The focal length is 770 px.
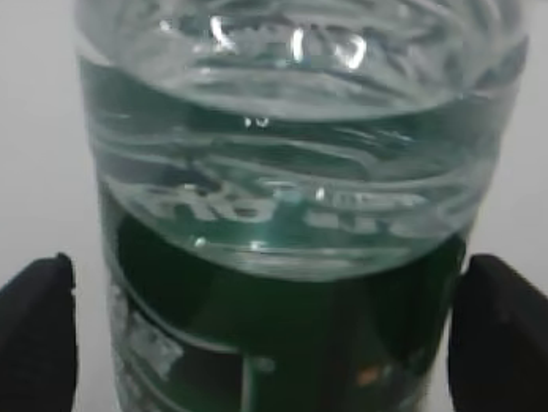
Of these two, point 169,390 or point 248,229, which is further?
point 169,390

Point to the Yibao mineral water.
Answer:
[292,253]

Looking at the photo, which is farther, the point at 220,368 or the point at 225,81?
the point at 225,81

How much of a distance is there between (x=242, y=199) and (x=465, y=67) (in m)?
0.22

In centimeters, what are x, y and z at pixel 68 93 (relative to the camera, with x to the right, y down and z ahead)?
(-7.0, -3.8, 26.1)

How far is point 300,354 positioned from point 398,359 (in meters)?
0.01

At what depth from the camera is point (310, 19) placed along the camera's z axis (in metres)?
0.31

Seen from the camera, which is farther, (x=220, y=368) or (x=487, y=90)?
(x=487, y=90)

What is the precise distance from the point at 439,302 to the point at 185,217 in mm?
41

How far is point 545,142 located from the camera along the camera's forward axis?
0.26 metres

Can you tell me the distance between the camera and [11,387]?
9.5cm

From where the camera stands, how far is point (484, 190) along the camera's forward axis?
0.774ft

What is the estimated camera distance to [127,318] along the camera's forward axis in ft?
0.39

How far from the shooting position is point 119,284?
0.12 metres

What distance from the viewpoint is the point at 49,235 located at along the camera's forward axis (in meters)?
0.21

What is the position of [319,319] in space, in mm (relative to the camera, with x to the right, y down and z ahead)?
(6, 14, 100)

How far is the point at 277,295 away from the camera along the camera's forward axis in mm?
98
